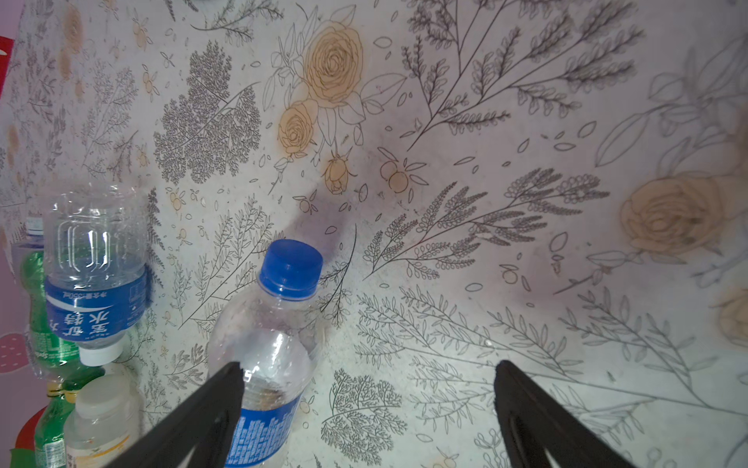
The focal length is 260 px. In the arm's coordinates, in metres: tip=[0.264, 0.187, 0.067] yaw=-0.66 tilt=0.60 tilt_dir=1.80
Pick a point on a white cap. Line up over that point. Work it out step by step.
White cap: at (99, 356)
Going straight down, the gripper lands at: (414, 317)
Gap right in the image ≈ -0.292 m
Gap up in the image ≈ -0.079 m
Image right, in the arm's axes = (cos(yaw), sin(yaw)) = (cos(-0.66), sin(-0.66)) = (0.790, -0.613)
Image up, in the arm's axes = (-sin(yaw), cos(yaw)) = (0.613, 0.790)
Move = gap right * image right + gap up * image up = -0.292 * (0.790, -0.613) + (-0.079) * (0.613, 0.790) = (-0.279, 0.117) m
Goal = tip + move = (0.264, 0.187) + (-0.279, 0.117) = (-0.015, 0.304) m
Distance to move = sqrt((-0.279)^2 + 0.117^2) = 0.303 m
Lined up to begin with (within 0.02 m)? 0.303 >= 0.02, so no
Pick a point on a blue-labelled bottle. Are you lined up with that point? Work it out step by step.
Blue-labelled bottle: at (269, 332)
Going straight down, the gripper lands at: (414, 317)
Gap right in the image ≈ -0.070 m
Gap up in the image ≈ -0.008 m
Image right, in the arm's axes = (cos(yaw), sin(yaw)) = (cos(-0.66), sin(-0.66)) = (0.790, -0.613)
Image up, in the arm's axes = (-sin(yaw), cos(yaw)) = (0.613, 0.790)
Move = gap right * image right + gap up * image up = -0.070 * (0.790, -0.613) + (-0.008) * (0.613, 0.790) = (-0.060, 0.037) m
Goal = tip + move = (0.264, 0.187) + (-0.060, 0.037) = (0.204, 0.224) m
Distance to move = sqrt((-0.060)^2 + 0.037^2) = 0.070 m
Lined up (within 0.02 m)? 0.070 >= 0.02, so no
